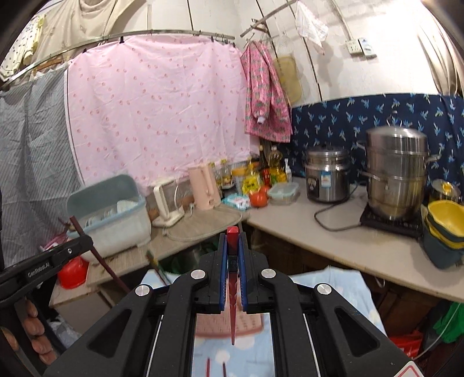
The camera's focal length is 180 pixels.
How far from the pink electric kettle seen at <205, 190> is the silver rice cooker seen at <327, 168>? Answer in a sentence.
It's about 25.0 inches.

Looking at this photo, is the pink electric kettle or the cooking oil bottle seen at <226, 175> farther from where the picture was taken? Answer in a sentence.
The cooking oil bottle, it's more distant.

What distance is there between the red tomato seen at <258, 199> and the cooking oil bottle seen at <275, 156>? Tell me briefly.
Around 12.2 inches.

